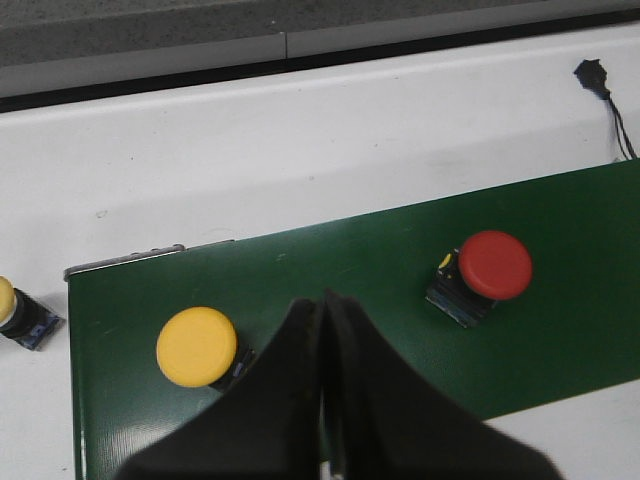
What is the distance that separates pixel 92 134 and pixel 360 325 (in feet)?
1.36

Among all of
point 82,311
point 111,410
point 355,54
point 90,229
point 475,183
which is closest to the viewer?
point 111,410

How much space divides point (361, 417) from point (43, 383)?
0.37m

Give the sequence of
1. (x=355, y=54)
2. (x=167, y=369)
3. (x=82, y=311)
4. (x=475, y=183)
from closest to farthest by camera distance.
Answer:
1. (x=167, y=369)
2. (x=82, y=311)
3. (x=475, y=183)
4. (x=355, y=54)

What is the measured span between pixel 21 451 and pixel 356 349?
0.37 metres

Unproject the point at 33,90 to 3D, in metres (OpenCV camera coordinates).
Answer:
(-0.256, -0.115, 0.443)

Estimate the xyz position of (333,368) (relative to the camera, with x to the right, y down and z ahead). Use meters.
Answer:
(0.002, 0.029, 0.097)

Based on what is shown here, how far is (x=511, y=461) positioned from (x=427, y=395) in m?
0.02

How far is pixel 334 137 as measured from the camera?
17.82 inches

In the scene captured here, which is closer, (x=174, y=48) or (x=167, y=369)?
(x=167, y=369)

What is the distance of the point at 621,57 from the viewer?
0.50 metres

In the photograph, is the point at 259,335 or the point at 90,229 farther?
the point at 90,229

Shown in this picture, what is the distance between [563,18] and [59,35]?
464 millimetres

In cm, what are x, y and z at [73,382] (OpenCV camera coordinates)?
(-15.0, 9.9, 30.2)

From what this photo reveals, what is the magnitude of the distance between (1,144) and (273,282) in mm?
291

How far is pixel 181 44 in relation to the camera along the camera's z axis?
0.42 meters

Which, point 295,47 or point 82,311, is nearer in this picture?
point 82,311

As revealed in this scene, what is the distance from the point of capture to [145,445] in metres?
0.29

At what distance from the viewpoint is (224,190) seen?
0.43 meters

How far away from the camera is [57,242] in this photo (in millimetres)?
405

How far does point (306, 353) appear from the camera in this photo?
0.09 meters

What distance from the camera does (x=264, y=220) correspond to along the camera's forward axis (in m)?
0.42

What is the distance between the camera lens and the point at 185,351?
0.848 feet
